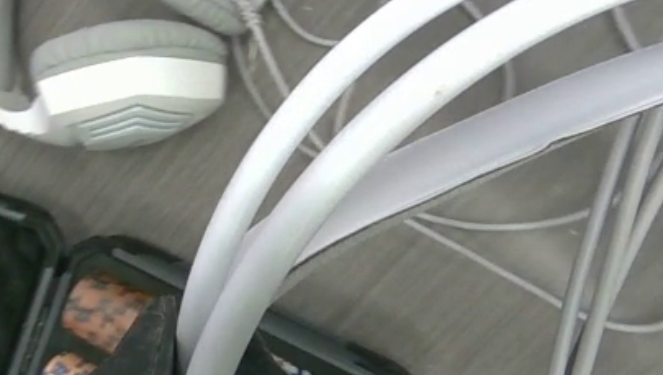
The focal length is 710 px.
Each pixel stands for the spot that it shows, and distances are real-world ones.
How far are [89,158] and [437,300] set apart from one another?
0.236 m

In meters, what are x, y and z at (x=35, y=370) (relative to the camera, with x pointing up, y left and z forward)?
(-0.108, 0.173, 0.388)

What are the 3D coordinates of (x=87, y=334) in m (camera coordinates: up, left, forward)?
(-0.081, 0.135, 0.372)

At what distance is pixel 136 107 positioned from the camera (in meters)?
0.350

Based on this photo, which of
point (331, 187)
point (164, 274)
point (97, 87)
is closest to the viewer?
point (331, 187)

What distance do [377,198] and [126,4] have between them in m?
0.387

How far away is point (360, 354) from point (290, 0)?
0.208 metres

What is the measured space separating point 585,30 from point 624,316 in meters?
0.148

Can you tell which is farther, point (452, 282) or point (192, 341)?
point (452, 282)

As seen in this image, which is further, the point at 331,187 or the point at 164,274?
the point at 164,274

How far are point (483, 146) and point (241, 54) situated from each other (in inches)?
13.16

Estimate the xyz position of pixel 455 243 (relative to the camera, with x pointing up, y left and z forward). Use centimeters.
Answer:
(-3.1, -6.5, 40.1)

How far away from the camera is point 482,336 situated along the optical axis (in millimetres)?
396

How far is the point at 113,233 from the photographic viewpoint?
1.451ft

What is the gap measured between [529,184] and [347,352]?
0.130 meters

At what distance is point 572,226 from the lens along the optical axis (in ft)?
1.284

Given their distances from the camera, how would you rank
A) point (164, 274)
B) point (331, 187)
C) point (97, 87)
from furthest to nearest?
point (164, 274), point (97, 87), point (331, 187)

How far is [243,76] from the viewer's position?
43.0cm

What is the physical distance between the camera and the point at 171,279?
38.1 cm

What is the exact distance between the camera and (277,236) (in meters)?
0.093

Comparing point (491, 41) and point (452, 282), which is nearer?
point (491, 41)

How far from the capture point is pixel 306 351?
36.2 cm

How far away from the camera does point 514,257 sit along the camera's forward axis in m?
0.395
